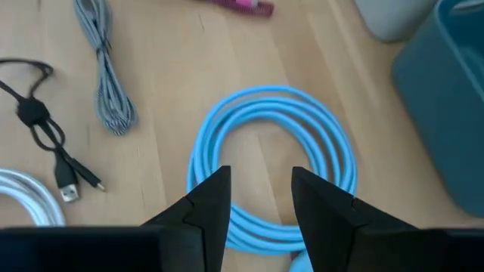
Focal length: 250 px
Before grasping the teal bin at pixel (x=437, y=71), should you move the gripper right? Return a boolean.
true
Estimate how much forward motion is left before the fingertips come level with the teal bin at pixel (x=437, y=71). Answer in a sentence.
Along the gripper's pointing direction, the teal bin at pixel (x=437, y=71) lies ahead of the fingertips by 107 mm.
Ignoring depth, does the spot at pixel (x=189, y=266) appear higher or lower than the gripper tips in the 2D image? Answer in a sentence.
The spot at pixel (x=189, y=266) is lower in the 2D image.
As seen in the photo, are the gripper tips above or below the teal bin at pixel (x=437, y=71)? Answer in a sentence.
In the photo, the gripper tips are below the teal bin at pixel (x=437, y=71).
